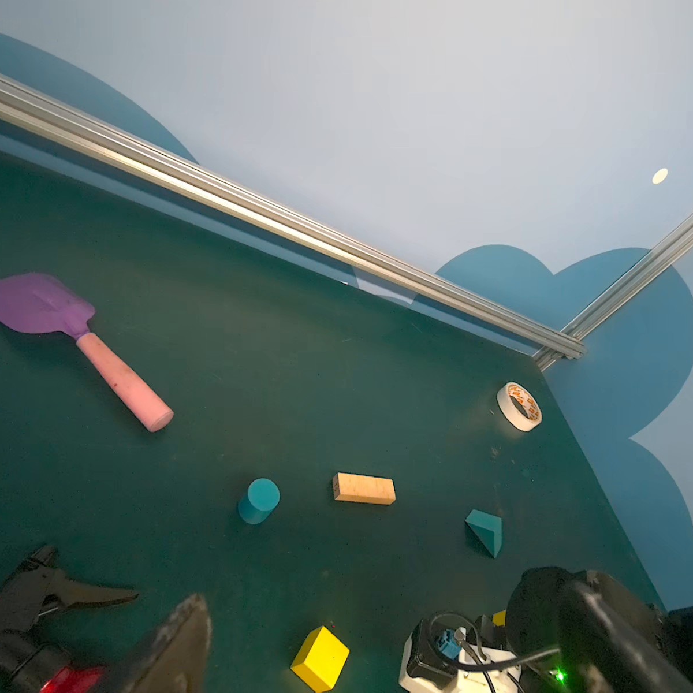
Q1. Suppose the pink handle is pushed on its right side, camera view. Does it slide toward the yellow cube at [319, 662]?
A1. no

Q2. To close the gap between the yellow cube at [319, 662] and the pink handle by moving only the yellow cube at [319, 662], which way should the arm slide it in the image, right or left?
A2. left

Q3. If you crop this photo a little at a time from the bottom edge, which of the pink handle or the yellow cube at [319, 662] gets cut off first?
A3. the yellow cube

